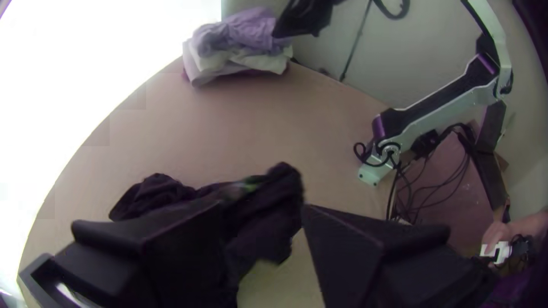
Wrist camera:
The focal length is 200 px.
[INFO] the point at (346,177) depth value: 38.2 cm
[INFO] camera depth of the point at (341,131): 44.7 cm
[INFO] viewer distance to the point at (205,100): 47.2 cm
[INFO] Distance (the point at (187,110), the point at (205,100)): 5.5 cm
